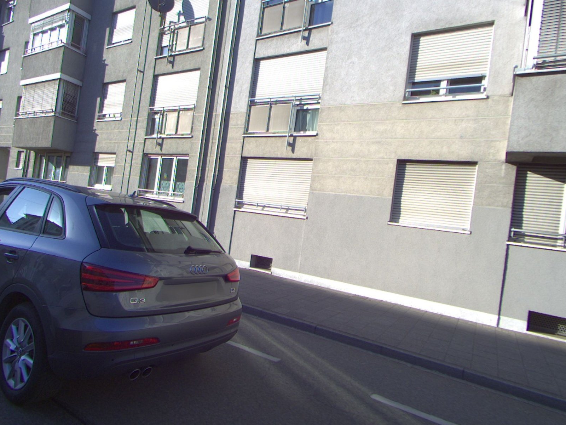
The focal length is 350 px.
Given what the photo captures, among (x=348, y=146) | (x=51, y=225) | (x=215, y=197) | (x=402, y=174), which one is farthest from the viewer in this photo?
(x=215, y=197)

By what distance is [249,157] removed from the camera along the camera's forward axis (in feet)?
32.4

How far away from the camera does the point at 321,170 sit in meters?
8.62

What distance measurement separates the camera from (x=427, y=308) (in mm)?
7069

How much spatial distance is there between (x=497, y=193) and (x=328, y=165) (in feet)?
11.7

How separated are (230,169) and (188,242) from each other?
23.4ft

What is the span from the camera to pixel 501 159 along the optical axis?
21.9ft

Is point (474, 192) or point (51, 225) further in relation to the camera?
point (474, 192)

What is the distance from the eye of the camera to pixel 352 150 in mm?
8258

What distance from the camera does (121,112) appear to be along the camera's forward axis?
1316 centimetres

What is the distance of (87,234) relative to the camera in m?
2.53

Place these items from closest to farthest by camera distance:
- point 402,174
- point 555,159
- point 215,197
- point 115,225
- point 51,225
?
point 115,225
point 51,225
point 555,159
point 402,174
point 215,197

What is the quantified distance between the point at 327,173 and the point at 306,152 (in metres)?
0.82

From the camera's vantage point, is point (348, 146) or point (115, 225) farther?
point (348, 146)

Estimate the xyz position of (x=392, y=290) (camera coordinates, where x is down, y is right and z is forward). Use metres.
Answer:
(1.61, 2.35, 7.46)

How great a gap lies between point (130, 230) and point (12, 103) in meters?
21.2

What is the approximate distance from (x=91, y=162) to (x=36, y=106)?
3927 mm

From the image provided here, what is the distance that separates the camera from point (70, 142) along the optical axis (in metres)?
14.5

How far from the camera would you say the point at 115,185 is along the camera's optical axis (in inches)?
509

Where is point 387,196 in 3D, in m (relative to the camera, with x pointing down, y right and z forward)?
(-0.33, 2.31, 7.72)

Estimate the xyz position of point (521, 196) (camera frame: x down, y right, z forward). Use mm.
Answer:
(-284, 4462, 6558)

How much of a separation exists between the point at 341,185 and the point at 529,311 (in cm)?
434

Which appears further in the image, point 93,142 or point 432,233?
point 93,142
